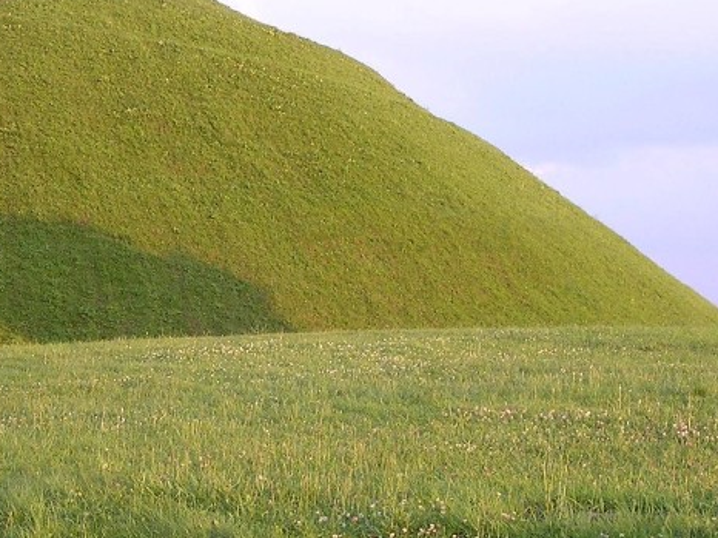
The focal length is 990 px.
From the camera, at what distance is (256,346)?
22401 mm

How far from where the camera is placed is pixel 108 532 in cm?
674

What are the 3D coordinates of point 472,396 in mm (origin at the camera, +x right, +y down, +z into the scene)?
(1461, 1661, 12859)

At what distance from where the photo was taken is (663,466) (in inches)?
336

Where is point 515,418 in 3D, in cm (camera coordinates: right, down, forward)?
(173, 166, 1105)

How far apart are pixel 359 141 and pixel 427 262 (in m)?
11.8

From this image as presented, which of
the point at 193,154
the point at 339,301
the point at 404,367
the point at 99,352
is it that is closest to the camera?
the point at 404,367

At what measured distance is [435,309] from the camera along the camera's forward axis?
42918 mm

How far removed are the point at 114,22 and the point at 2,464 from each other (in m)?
57.0

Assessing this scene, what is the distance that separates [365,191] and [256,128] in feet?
24.3

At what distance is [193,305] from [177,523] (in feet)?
106

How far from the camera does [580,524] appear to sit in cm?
668

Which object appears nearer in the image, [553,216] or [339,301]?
[339,301]

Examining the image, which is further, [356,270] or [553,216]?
[553,216]

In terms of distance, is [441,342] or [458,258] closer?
[441,342]

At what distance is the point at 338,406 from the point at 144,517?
18.2ft

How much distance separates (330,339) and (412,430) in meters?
14.8

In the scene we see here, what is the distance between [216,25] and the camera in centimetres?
6582

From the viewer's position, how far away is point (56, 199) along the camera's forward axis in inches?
1721

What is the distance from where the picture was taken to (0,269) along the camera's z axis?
3861 cm

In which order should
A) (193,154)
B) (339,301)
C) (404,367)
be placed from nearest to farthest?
(404,367) → (339,301) → (193,154)

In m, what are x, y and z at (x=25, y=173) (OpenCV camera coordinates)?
(-15.34, -4.40, 45.02)

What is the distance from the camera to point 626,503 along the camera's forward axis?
7218mm
